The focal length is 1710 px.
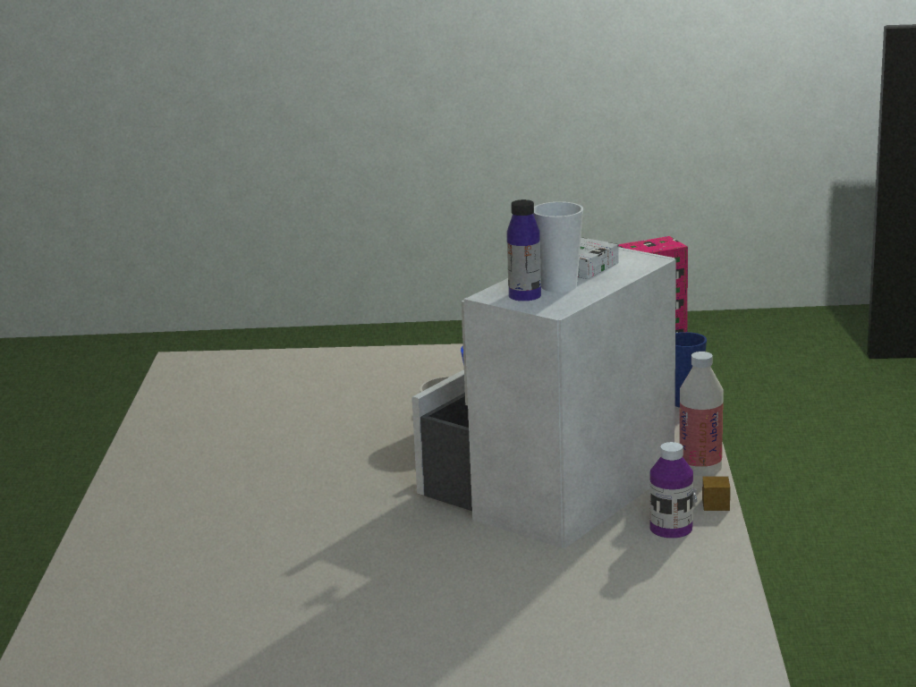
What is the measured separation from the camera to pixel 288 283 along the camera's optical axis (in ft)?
17.717

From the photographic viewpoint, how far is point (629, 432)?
7.878 ft

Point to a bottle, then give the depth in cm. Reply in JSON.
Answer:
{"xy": [701, 417], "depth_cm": 247.9}

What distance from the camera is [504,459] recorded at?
2337mm

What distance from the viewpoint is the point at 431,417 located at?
242.6 cm

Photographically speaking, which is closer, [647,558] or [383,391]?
[647,558]

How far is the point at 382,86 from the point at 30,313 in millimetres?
1348

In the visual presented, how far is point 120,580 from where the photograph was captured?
90.10 inches

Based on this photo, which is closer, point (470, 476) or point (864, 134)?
point (470, 476)

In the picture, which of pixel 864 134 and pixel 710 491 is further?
pixel 864 134

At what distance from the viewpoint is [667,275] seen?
2.400m

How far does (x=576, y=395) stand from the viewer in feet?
7.446

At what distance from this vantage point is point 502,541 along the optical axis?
234.9 cm

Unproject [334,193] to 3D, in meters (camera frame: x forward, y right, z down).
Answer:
(5.293, -0.385, -0.465)

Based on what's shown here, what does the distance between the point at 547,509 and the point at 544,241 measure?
36.4 centimetres

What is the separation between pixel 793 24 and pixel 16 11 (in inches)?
91.30

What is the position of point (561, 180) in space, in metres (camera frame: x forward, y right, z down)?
(5.281, 0.320, -0.506)

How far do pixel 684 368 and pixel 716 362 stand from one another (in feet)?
7.726
